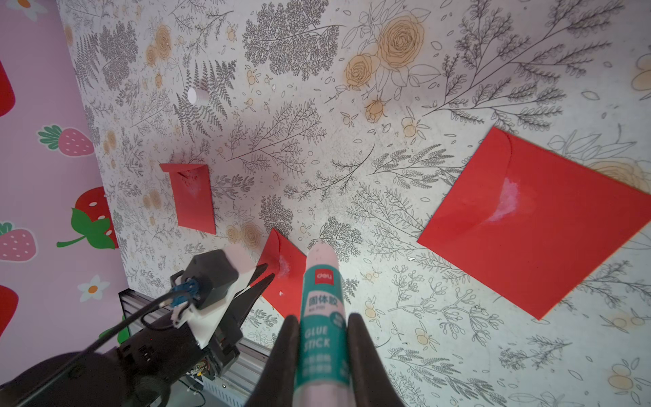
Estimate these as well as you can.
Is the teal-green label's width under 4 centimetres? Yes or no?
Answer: Yes.
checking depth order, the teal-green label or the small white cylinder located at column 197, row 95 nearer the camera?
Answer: Pretty sure it's the teal-green label.
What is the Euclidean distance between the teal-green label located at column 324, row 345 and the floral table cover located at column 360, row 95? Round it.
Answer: I'd say 21 centimetres.
